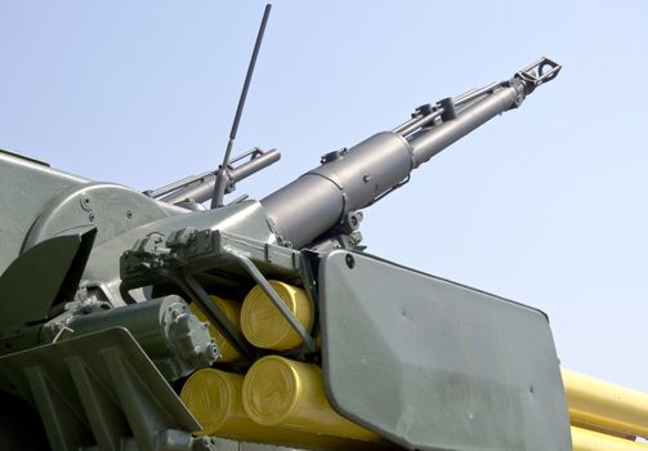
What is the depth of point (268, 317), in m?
3.71
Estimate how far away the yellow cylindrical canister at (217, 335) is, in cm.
382.6
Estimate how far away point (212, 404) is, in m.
3.76
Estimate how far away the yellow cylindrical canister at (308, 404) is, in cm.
361.9
